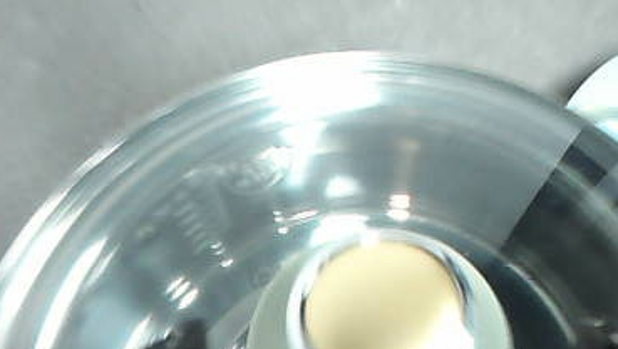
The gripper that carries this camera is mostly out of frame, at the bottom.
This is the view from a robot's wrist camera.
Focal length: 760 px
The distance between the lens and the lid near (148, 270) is 0.28 m.
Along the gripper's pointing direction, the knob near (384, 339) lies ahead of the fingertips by 0.04 m.
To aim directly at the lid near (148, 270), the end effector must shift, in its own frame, down.
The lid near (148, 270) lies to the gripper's left.
